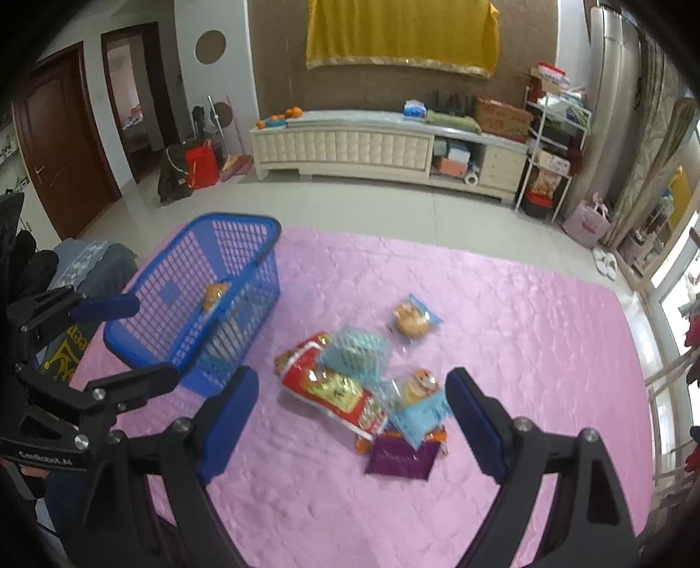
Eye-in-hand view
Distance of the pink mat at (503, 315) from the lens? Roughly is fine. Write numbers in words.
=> Thirty-nine centimetres.
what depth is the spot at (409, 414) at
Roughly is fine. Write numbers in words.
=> Twenty-six centimetres.
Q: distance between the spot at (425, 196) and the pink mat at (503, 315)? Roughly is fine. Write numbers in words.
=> One hundred twenty-four centimetres.
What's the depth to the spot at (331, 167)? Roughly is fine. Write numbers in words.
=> One hundred fifty-two centimetres.
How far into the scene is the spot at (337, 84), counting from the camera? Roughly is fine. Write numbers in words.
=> One hundred thirty-six centimetres.
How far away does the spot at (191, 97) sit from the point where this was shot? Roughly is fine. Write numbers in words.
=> One hundred forty-one centimetres.
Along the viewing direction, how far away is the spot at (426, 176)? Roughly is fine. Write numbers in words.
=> One hundred forty-five centimetres.
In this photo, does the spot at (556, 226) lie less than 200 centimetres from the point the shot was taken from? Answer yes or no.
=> Yes.
